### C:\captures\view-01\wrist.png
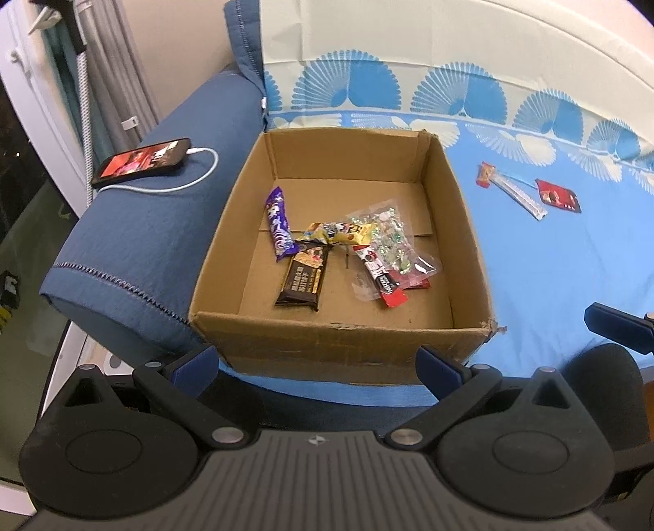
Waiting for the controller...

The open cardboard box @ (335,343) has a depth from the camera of 26.7 cm.
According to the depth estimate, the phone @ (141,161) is 36.0 cm from the camera.
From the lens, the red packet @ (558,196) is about 50.0 cm away.
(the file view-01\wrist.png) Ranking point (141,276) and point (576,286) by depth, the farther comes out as point (576,286).
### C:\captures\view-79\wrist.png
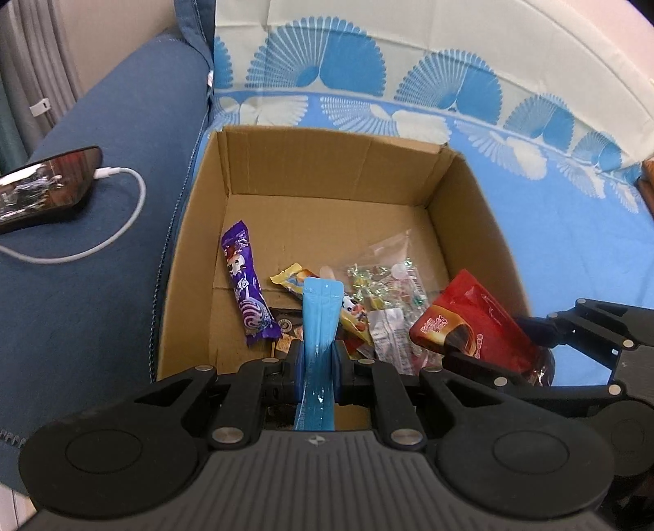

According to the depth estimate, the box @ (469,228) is 30.6 cm from the camera.
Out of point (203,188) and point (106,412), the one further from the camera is point (203,188).
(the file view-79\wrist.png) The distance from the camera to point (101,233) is 19.1 cm.
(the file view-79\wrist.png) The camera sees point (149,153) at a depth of 26.6 cm.
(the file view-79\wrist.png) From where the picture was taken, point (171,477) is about 4.2 cm away.
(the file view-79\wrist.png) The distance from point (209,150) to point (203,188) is 4.2 cm.
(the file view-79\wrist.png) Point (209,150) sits 26.3 cm from the camera.
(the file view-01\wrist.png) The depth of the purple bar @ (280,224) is 43.4 cm.
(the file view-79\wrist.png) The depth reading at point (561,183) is 54.6 cm.
